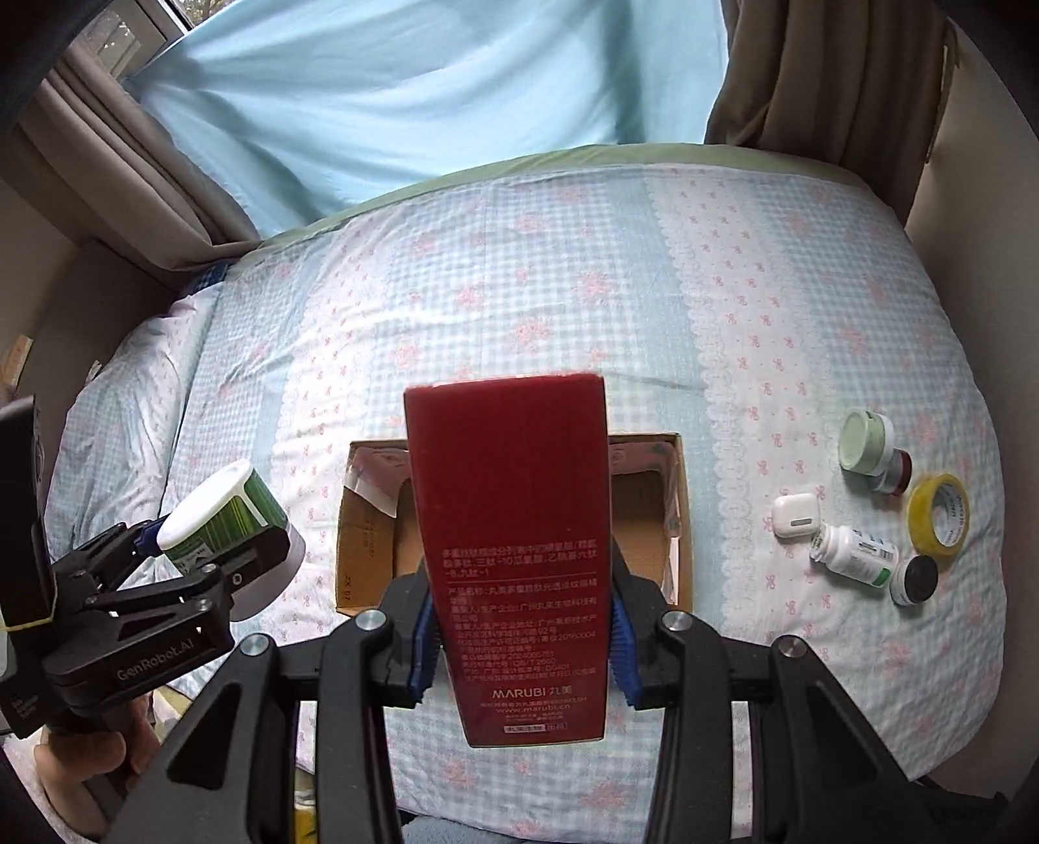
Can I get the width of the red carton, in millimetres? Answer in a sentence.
Edge to edge, the red carton spans 40 millimeters.

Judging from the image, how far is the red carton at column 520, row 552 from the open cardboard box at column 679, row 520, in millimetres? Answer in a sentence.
From the red carton to the open cardboard box it is 251 millimeters.

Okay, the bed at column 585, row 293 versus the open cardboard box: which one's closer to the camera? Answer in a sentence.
Of the bed and the open cardboard box, the shallower in depth is the open cardboard box.

